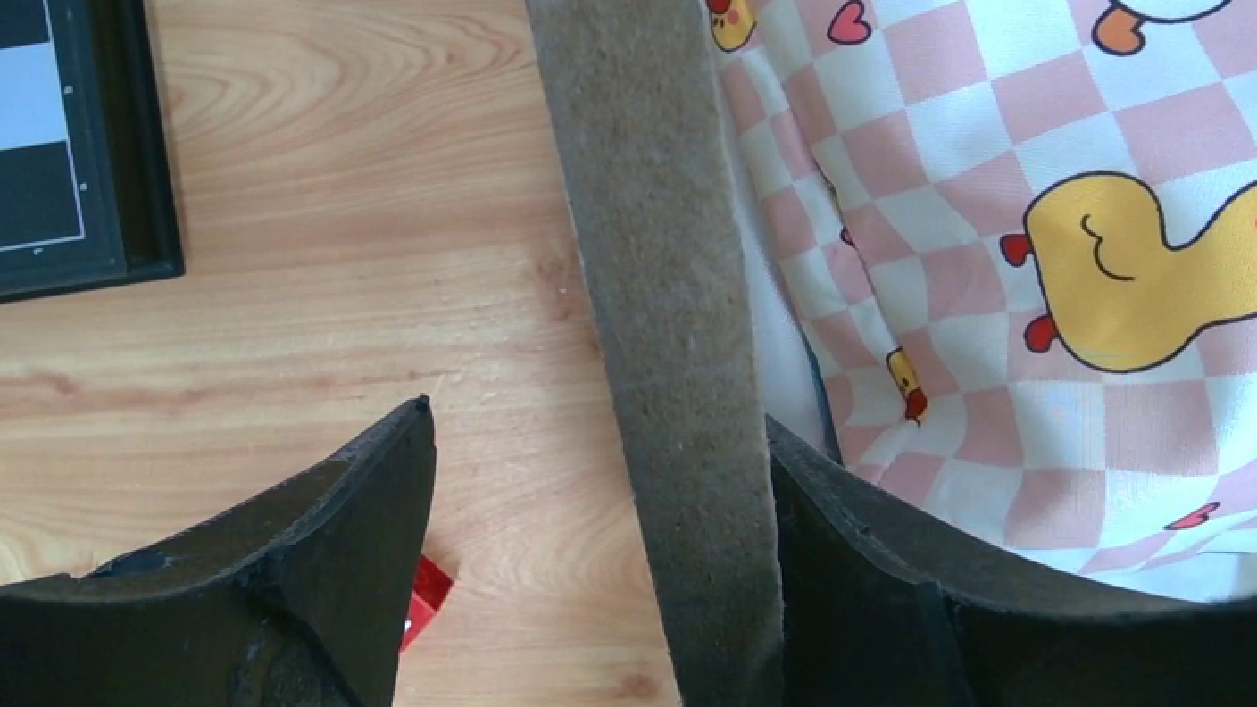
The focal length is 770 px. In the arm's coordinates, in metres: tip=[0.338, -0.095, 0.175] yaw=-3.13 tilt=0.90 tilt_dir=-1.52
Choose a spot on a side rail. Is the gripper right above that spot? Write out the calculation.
Side rail: at (657, 284)
Going straight down, the gripper lands at: (603, 374)
Offset right in the picture ≈ 0.011 m
Offset up in the picture ≈ 0.021 m
Picture right, in the arm's axes = (cos(yaw), sin(yaw)) = (cos(-3.13), sin(-3.13)) = (-1.000, -0.012)
Picture up, in the arm's axes = (-sin(yaw), cos(yaw)) = (0.012, -1.000)
Move = offset right * picture right + offset up * picture up = 0.011 * (-1.000, -0.012) + 0.021 * (0.012, -1.000) = (-0.011, -0.021) m
Goal = tip + move = (0.338, -0.095) + (-0.011, -0.021) = (0.327, -0.116) m
Distance to move = sqrt((-0.011)^2 + (-0.021)^2) = 0.024 m
Lined up (within 0.02 m)? 0.024 >= 0.02, so no
